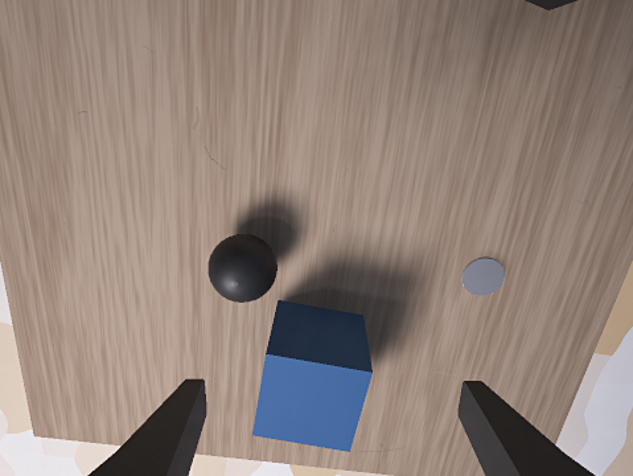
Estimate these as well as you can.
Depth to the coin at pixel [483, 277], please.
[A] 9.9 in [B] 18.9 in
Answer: A
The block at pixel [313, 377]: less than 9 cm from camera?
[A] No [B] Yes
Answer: A
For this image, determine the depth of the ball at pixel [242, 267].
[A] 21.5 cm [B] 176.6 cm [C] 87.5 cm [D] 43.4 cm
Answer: A
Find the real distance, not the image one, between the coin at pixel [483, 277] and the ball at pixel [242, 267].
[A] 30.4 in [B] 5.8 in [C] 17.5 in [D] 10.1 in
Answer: B
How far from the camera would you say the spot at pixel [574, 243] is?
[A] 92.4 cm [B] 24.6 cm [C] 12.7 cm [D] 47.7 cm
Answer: B
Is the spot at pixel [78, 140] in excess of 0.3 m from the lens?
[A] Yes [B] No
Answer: B
